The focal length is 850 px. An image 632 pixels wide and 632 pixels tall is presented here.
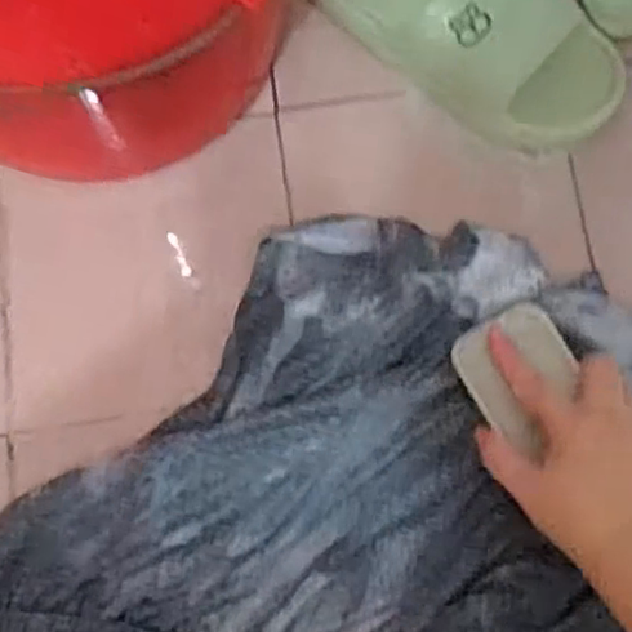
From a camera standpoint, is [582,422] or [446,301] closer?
[582,422]

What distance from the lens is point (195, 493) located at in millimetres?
544

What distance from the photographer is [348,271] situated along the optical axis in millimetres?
582

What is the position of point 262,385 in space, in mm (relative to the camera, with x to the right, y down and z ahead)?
(-35, 46, 565)

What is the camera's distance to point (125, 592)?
531 millimetres

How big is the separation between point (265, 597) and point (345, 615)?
0.051 m

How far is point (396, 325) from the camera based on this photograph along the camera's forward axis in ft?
1.879

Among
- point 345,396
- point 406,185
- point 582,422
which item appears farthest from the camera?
point 406,185

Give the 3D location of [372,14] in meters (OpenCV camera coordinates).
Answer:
(0.040, -0.213, 0.607)

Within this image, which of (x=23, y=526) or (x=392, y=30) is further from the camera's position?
(x=392, y=30)

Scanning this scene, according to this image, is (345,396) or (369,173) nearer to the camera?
(345,396)

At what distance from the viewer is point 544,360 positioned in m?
0.523

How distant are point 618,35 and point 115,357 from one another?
0.417 m

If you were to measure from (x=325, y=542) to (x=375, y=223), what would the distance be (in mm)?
216

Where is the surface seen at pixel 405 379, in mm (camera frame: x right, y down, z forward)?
(58, 42, 553)

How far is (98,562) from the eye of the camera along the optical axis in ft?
1.748

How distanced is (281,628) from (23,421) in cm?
22.1

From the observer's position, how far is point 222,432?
0.549 meters

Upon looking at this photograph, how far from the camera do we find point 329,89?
62.0 centimetres

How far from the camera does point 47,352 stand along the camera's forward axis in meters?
0.599

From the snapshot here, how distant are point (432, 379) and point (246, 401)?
0.122 metres

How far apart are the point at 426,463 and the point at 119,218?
275 mm

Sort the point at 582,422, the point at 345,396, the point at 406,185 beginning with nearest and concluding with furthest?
the point at 582,422 → the point at 345,396 → the point at 406,185
